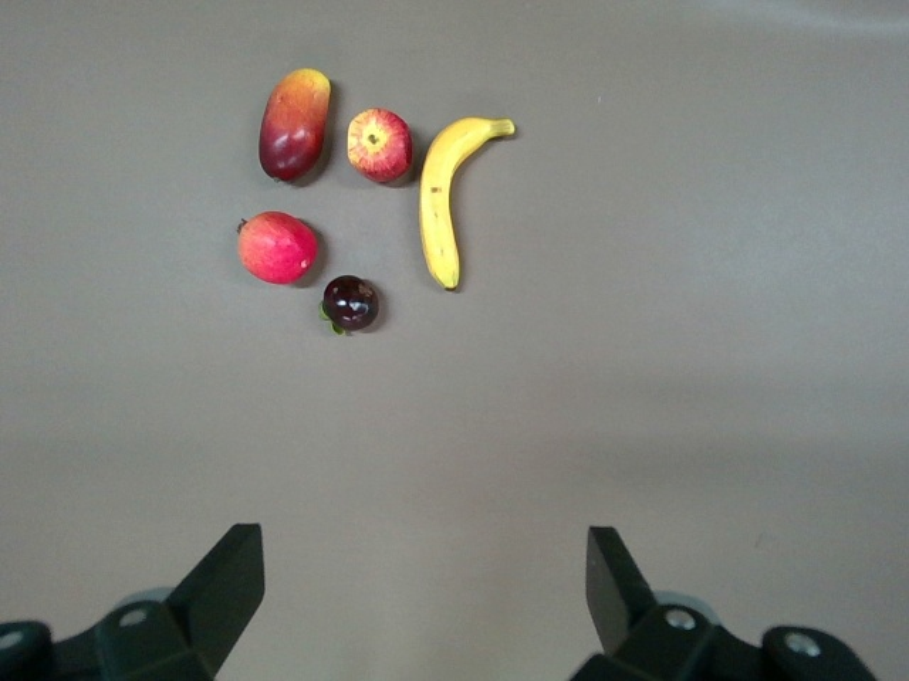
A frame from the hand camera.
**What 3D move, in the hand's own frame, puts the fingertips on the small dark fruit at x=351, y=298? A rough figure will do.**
left 4 in, up 3 in and forward 17 in

